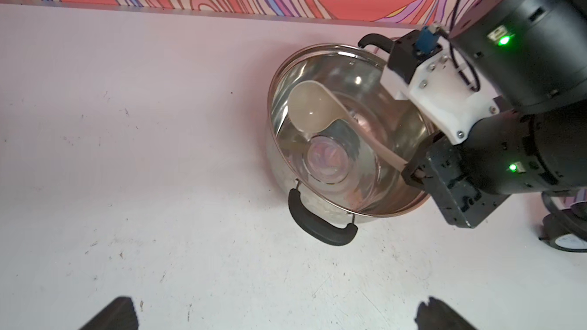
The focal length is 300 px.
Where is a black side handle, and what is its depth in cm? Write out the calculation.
Pixel: (334, 235)
Edge pixels: (288, 202), (351, 240)
Size in the image = sqrt((351 - 288)**2 + (240 - 202)**2) = 74 px
Actual size ~ 7.8 cm
Distance from the camera = focal length * actual size / size in the image = 300 * 7.8 / 74 = 31.6 cm
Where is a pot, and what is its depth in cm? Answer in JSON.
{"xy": [348, 180], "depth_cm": 49.4}
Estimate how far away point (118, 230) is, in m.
0.381
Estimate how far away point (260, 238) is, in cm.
41.9
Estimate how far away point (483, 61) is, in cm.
15.8
